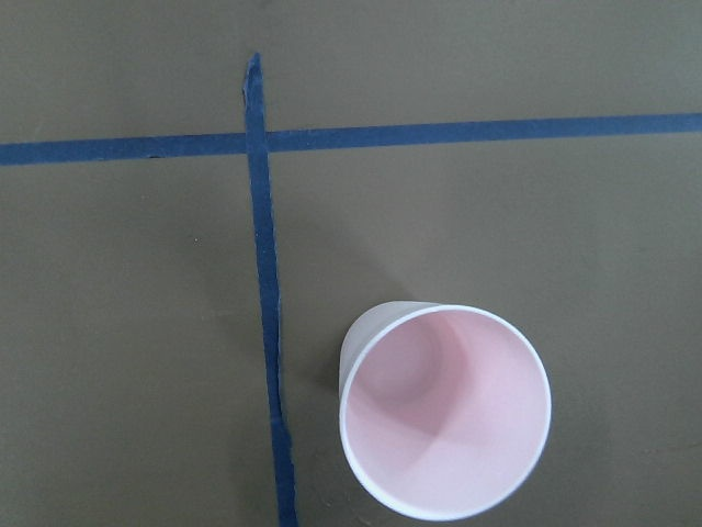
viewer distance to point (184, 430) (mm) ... 254
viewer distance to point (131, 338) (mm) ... 247
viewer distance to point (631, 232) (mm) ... 279
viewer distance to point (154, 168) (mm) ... 244
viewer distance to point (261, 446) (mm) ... 259
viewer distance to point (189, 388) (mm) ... 253
